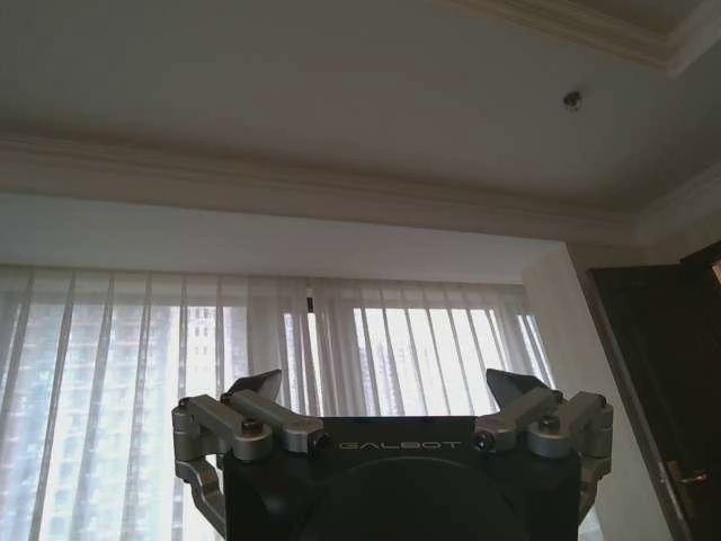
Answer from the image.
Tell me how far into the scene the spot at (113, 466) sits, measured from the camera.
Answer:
About 2.07 m
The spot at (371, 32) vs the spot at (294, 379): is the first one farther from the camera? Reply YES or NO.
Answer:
NO
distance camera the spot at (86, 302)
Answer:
About 2.35 m
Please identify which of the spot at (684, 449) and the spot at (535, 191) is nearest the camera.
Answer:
The spot at (684, 449)
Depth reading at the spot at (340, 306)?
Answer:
About 2.93 m
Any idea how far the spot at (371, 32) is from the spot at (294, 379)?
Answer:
About 1.85 m
